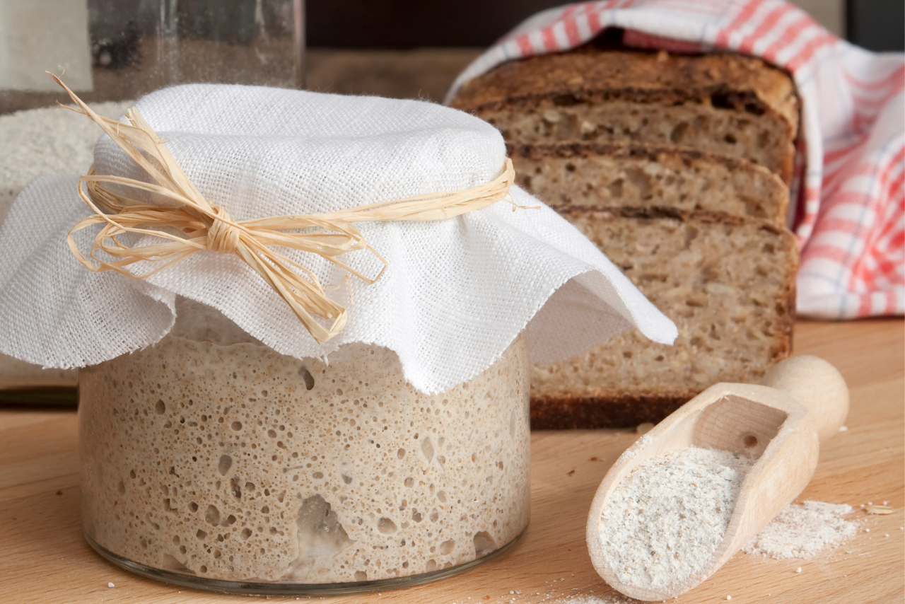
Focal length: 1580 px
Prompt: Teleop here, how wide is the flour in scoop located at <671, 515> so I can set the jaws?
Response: About 2.5 cm

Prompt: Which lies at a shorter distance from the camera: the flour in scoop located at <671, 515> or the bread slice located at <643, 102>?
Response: The flour in scoop

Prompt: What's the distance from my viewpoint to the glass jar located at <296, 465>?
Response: About 34.0 cm

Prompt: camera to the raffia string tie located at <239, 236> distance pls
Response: About 32.4 cm

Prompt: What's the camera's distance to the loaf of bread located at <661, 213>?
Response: About 47.6 cm

